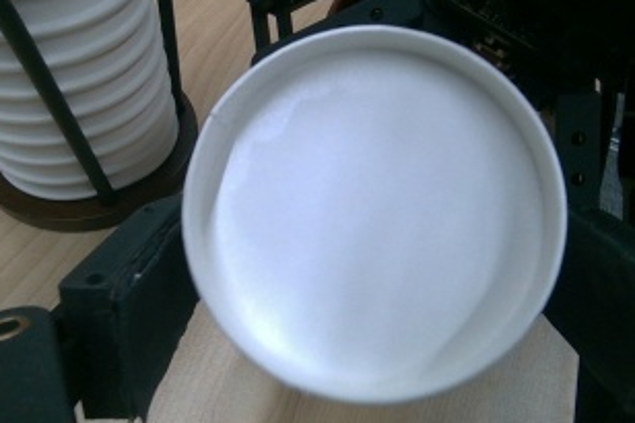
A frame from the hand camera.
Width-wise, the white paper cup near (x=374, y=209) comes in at 5.9 cm.
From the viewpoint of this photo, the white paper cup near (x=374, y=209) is 7.2 cm away.
